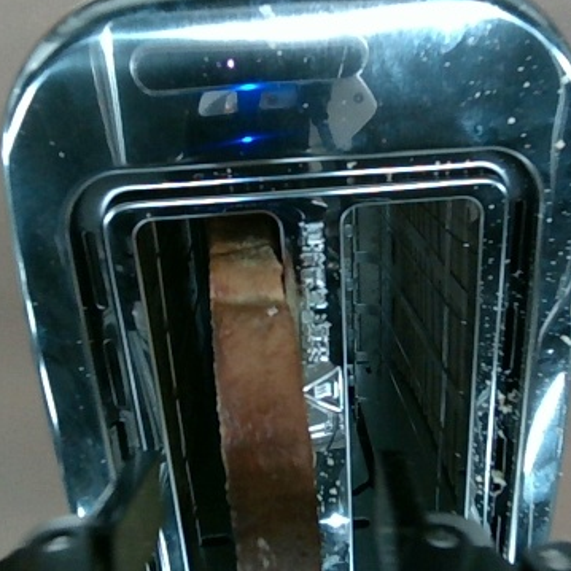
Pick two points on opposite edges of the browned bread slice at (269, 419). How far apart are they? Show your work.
Physical size ≈ 1.8 cm
Opposite edges: (220, 426), (306, 415)
Size in the image = √((306 - 220)² + (426 - 415)²) = 87 px
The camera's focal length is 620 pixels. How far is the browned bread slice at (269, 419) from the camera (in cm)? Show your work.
Distance from the camera = focal length × physical size / size in the image = 620 × 1.8 / 87 = 12.8 cm
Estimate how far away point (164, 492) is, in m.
0.18
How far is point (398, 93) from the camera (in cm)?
14.2
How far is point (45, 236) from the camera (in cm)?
14.8
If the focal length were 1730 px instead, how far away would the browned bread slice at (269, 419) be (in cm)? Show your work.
Distance from the camera = focal length × physical size / size in the image = 1730 × 1.8 / 87 = 35.8 cm
